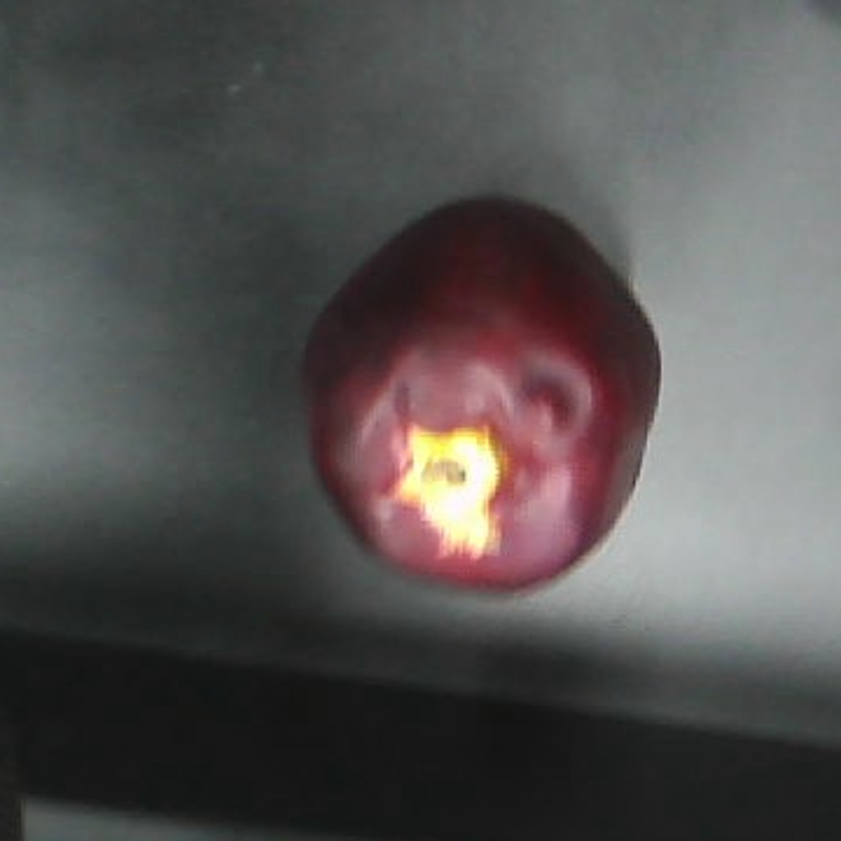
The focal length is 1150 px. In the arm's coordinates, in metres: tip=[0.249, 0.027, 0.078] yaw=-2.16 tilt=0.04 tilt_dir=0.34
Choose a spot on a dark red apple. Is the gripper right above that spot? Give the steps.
Dark red apple: at (482, 367)
Going straight down, the gripper lands at: (450, 485)
Error right in the picture: about 0.005 m
Error up in the picture: about 0.021 m
Picture right, in the arm's axes = (cos(yaw), sin(yaw)) = (cos(-2.16), sin(-2.16)) = (-0.556, -0.831)
Picture up, in the arm's axes = (-sin(yaw), cos(yaw)) = (0.831, -0.556)
Move = error right * picture right + error up * picture up = 0.005 * (-0.556, -0.831) + 0.021 * (0.831, -0.556) = (0.015, -0.016) m
Goal = tip + move = (0.249, 0.027) + (0.015, -0.016) = (0.264, 0.011) m
Length of the move = sqrt(0.015^2 + (-0.016)^2) = 0.022 m
Lined up (within 0.02 m)? 0.022 >= 0.02, so no
